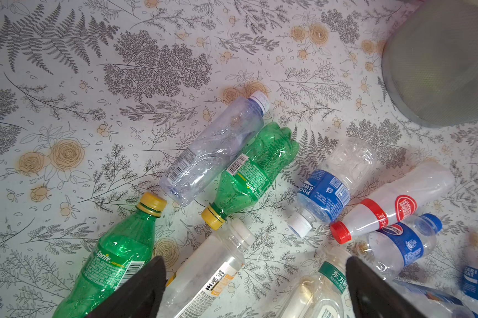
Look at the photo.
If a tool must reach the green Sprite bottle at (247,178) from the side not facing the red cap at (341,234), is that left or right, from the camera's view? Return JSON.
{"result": "left"}
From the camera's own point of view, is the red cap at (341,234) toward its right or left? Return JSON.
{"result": "right"}
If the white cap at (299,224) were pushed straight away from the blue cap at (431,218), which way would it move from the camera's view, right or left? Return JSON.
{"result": "left"}
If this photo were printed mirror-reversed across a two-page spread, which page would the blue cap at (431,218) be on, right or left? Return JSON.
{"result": "left"}
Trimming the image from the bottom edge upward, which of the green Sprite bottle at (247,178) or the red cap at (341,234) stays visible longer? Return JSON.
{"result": "the green Sprite bottle"}
